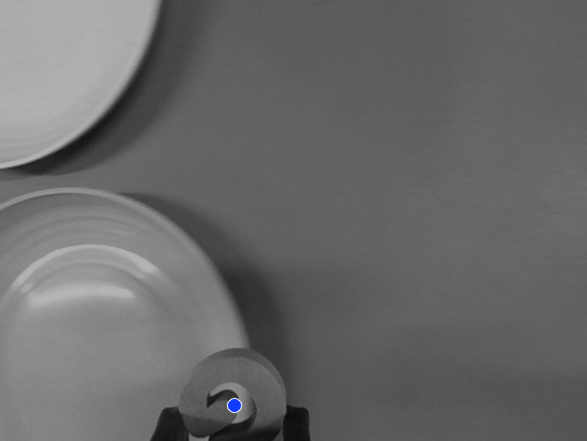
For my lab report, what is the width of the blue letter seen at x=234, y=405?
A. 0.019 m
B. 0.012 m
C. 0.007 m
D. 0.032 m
D.
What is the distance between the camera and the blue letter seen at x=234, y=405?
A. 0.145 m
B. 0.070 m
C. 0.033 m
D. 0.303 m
A.
